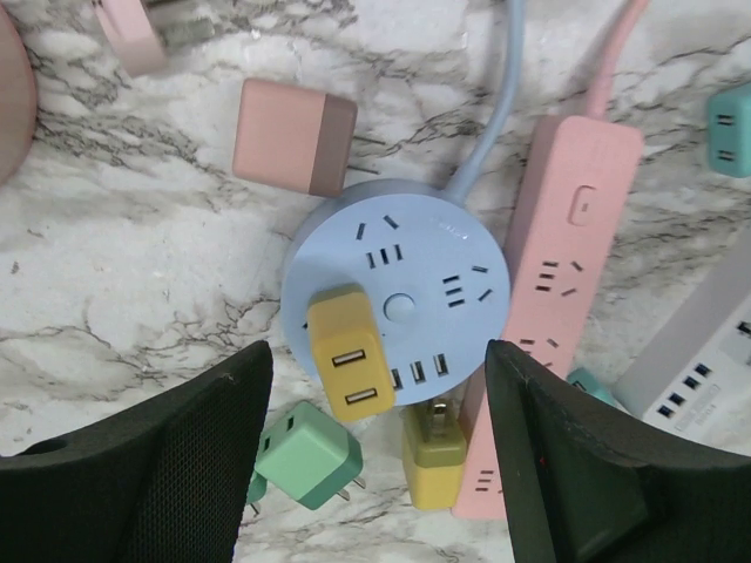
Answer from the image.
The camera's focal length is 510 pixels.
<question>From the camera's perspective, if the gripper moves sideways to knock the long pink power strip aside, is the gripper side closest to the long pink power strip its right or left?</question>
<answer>right</answer>
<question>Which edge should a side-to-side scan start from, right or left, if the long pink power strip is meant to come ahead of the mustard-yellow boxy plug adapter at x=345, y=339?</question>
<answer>right</answer>
